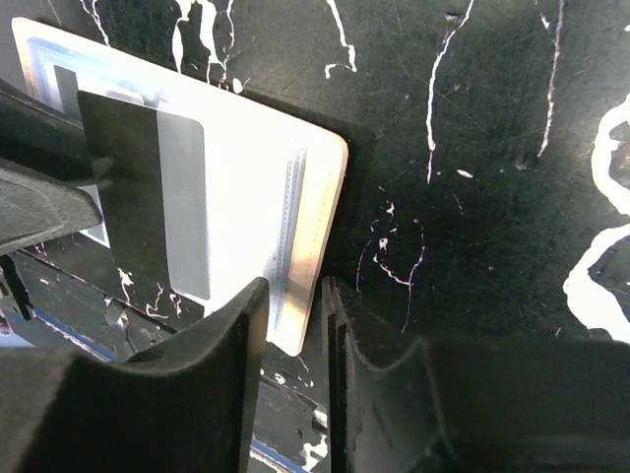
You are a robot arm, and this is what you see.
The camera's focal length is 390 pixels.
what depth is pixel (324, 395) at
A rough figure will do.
0.19 metres.
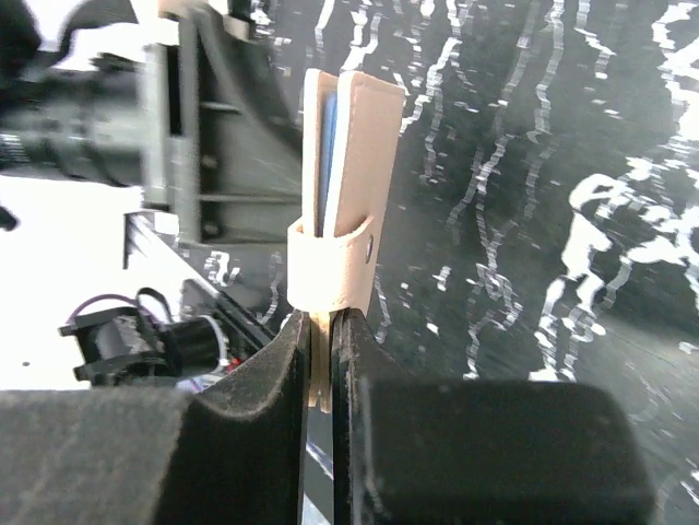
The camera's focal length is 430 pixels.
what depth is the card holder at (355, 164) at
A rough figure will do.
0.12 metres.
